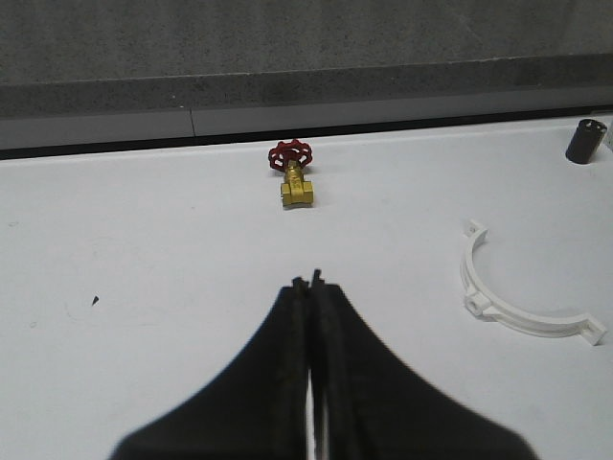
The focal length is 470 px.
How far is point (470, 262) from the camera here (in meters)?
0.441

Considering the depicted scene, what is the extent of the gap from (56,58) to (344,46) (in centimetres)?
34.6

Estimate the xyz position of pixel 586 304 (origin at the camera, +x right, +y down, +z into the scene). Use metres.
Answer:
(0.250, 0.086, 0.424)

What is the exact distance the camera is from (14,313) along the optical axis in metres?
0.414

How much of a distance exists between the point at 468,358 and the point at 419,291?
7.3 cm

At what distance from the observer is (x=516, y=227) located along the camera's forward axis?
19.52 inches

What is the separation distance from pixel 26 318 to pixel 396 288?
1.075 ft

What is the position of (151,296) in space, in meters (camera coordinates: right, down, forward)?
(-0.141, 0.080, 0.429)

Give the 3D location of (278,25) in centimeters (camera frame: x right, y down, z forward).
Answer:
(-4.0, -24.9, 64.2)

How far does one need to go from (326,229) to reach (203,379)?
0.195m

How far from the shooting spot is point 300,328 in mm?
98

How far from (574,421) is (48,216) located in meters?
0.519

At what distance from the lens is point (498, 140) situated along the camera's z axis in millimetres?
613

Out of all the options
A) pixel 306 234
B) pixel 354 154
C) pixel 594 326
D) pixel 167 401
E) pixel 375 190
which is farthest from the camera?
pixel 354 154

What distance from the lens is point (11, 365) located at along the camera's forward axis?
1.238 ft

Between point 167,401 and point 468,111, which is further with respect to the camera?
point 468,111

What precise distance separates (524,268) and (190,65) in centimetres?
42.3

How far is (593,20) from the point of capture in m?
0.661

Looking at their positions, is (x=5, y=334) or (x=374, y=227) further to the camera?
(x=374, y=227)

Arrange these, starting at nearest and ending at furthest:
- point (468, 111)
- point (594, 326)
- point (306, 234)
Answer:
point (594, 326)
point (306, 234)
point (468, 111)

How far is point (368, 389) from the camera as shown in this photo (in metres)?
0.073

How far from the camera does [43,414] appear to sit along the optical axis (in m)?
0.350

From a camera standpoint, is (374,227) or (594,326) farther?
(374,227)
